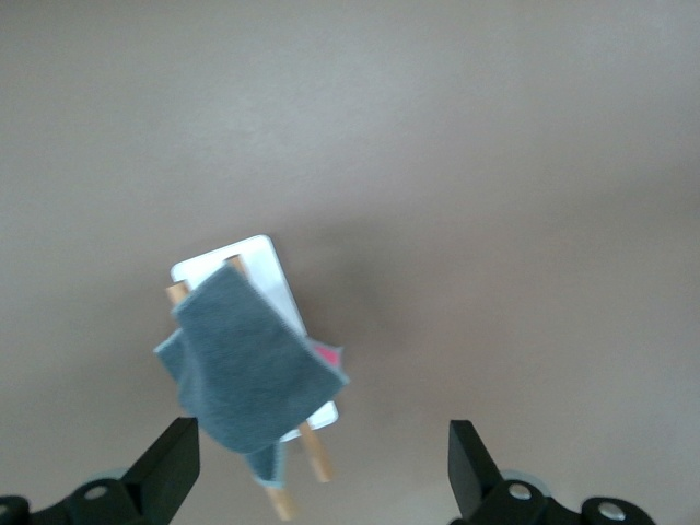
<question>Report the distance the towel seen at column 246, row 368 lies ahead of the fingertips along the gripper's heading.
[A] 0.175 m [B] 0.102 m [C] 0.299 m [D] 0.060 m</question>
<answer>[A]</answer>
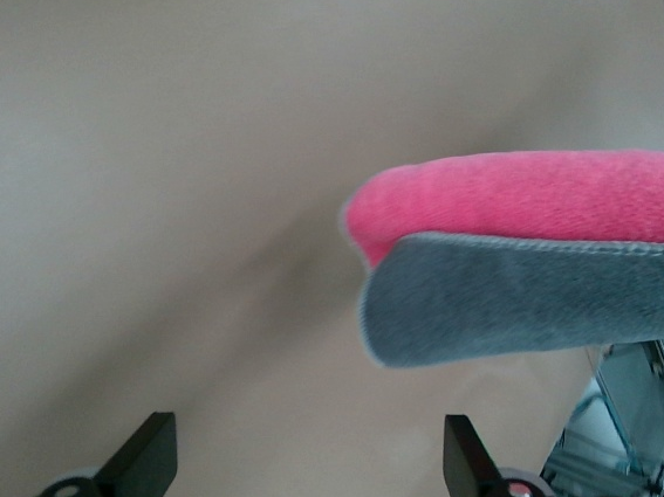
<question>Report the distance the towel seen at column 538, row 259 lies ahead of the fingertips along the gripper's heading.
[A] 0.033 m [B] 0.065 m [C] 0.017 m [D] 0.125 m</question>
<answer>[D]</answer>
